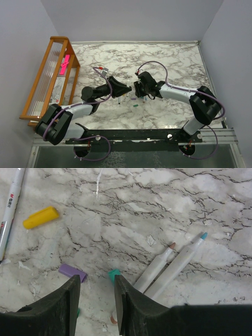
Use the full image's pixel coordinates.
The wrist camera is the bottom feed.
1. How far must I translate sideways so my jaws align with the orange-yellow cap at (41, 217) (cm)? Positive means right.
-6.2
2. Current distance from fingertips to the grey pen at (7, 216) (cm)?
12.6
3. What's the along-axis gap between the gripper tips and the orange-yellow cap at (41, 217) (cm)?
6.5
